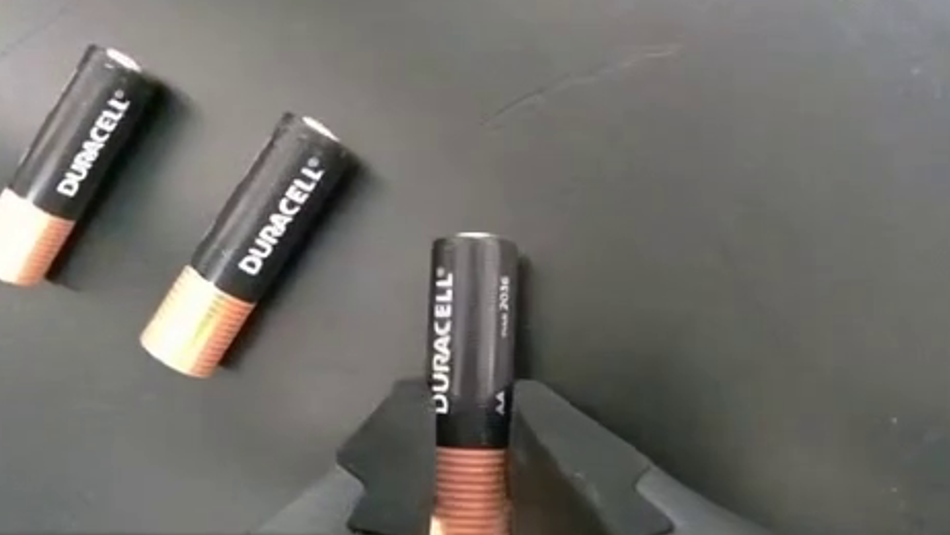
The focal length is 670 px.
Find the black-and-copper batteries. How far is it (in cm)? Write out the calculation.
Position in the image: (245, 245)
Edge pixels: (169, 368), (325, 128)
Apparent span = sqrt((325 - 169)^2 + (368 - 128)^2) = 286 px
Real span ≈ 4.5 cm
Depth = focal length * real span / apparent span = 670 * 4.5 / 286 = 10.5 cm
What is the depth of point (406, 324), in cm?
10.7
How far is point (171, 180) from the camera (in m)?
0.117
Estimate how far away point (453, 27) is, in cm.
11.0
